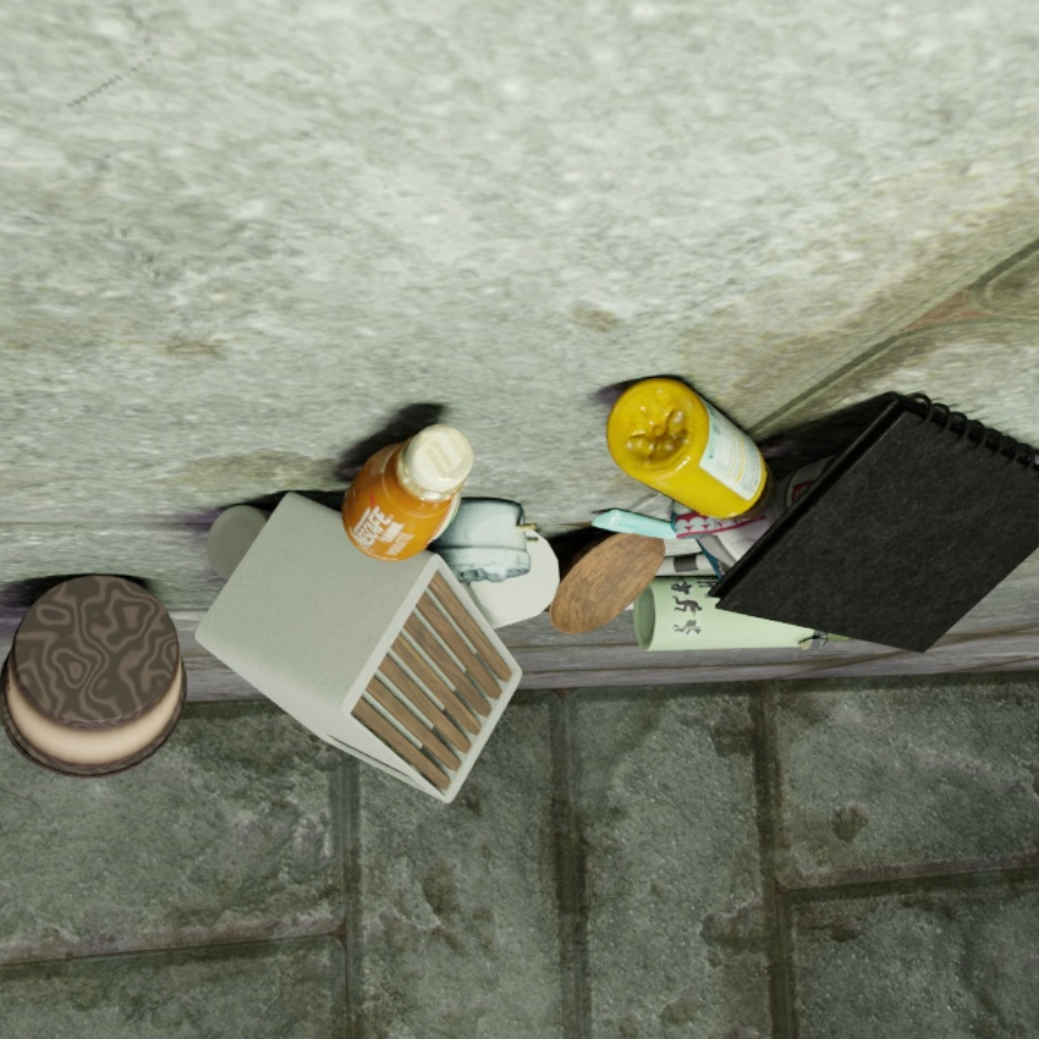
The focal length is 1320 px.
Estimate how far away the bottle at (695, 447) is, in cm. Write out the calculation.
Edge pixels: (618, 397), (754, 506)
Physical size across the view ≈ 9.7 cm
Apparent size = √((754 - 618)² + (506 - 397)²) = 174 px
Depth = focal length × physical size / apparent size = 1320 × 9.7 / 174 = 73.6 cm
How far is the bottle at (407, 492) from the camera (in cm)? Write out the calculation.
Edge pixels: (451, 426), (366, 555)
Physical size across the view ≈ 8.6 cm
Apparent size = √((451 - 366)² + (555 - 426)²) = 154 px
Depth = focal length × physical size / apparent size = 1320 × 8.6 / 154 = 73.7 cm
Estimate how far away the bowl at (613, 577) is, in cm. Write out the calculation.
Edge pixels: (562, 632), (657, 537)
Physical size across the view ≈ 11.0 cm
Apparent size = √((657 - 562)² + (632 - 537)²) = 134 px
Depth = focal length × physical size / apparent size = 1320 × 11.0 / 134 = 108.4 cm
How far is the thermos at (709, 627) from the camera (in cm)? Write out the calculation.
Edge pixels: (635, 637), (846, 638)
Physical size across the view ≈ 22.0 cm
Apparent size = √((846 - 635)² + (638 - 637)²) = 211 px
Depth = focal length × physical size / apparent size = 1320 × 22.0 / 211 = 137.6 cm
